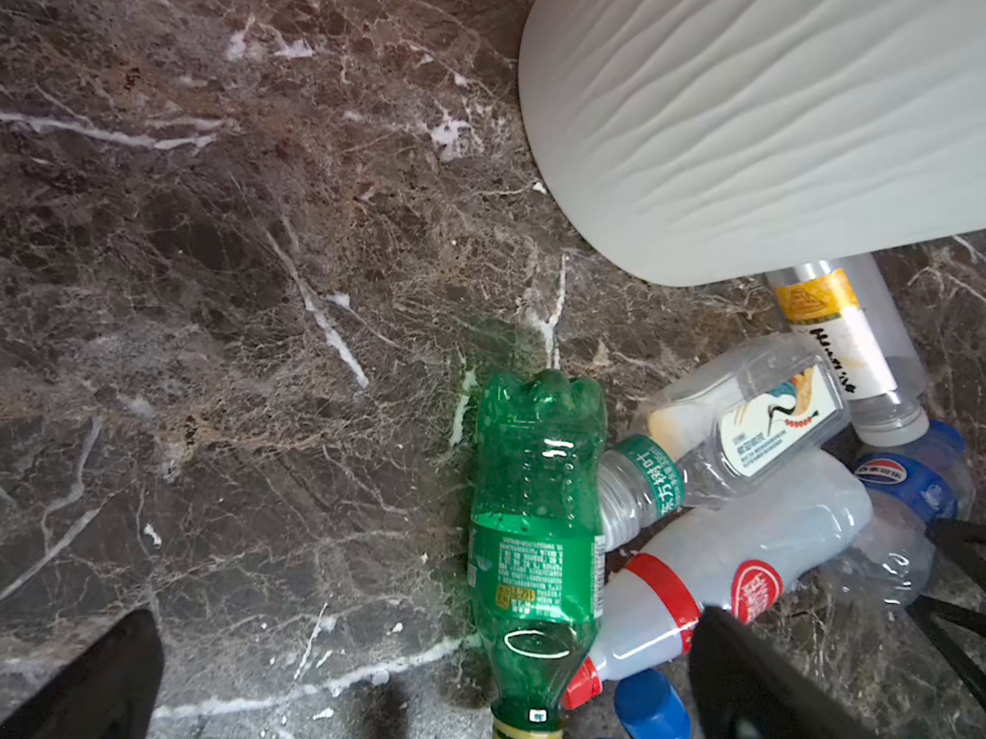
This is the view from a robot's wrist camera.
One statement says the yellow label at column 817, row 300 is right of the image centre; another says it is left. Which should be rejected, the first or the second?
the second
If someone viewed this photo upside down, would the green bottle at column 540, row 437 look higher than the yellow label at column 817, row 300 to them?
yes
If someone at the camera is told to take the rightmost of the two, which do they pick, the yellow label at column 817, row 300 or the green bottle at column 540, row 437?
the yellow label
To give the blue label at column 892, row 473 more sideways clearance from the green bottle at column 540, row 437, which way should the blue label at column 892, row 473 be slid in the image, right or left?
right
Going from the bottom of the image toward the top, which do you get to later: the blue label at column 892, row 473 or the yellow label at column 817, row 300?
the yellow label
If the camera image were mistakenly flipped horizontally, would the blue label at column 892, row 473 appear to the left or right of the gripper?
left
